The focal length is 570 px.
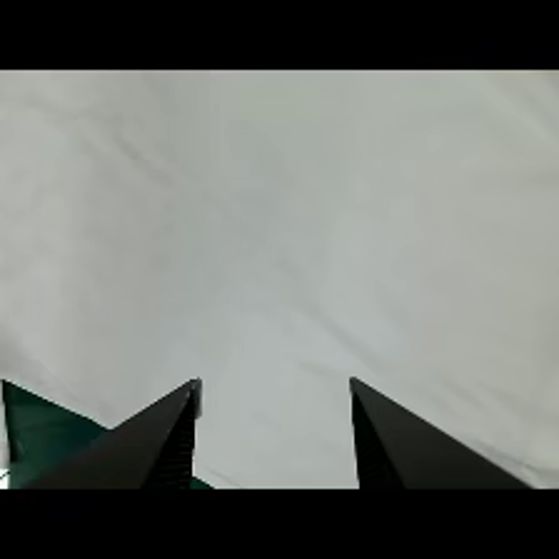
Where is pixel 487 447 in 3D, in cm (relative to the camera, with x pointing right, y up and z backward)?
(13.7, -7.7, -32.0)

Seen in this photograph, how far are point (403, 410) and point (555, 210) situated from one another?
187mm

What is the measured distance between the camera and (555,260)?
0.28 m

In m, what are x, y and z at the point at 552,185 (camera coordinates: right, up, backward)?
(0.149, 0.060, -0.276)

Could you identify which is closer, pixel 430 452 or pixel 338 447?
pixel 430 452

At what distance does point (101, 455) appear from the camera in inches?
4.52

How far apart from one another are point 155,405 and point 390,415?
0.194 feet

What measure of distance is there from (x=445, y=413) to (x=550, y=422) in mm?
52

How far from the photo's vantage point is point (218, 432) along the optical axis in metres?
0.40

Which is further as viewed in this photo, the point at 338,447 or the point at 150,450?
the point at 338,447

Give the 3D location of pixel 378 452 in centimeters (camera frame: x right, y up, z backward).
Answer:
(3.5, -3.7, -14.8)

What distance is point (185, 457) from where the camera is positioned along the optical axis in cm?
15.0

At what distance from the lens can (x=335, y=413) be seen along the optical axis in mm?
359

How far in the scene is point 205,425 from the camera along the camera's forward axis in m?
0.41

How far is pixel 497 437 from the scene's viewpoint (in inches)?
12.48

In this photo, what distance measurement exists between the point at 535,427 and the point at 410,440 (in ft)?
0.71

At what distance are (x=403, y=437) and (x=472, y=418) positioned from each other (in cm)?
21.3

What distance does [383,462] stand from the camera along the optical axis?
0.14m

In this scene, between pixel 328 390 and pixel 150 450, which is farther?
pixel 328 390

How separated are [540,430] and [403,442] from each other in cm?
21.7

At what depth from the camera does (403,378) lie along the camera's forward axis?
0.33 metres
